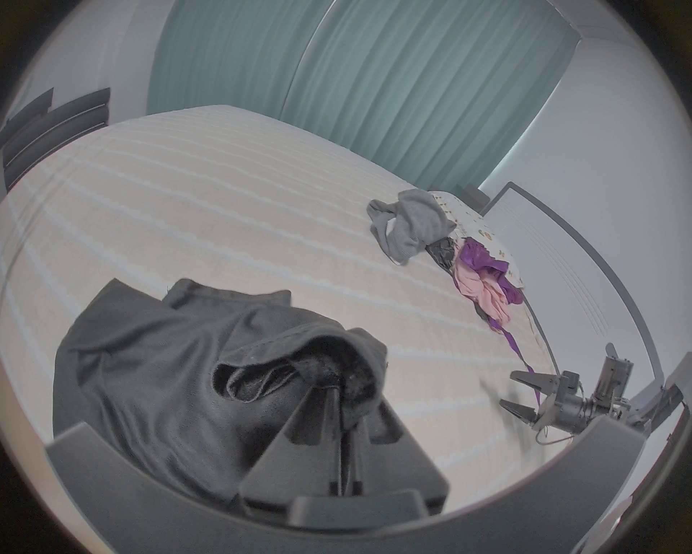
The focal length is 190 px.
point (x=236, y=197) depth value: 11 inches
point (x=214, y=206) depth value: 10 inches
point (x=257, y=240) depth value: 10 inches
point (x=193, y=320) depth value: 5 inches
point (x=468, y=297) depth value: 17 inches
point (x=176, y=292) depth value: 6 inches
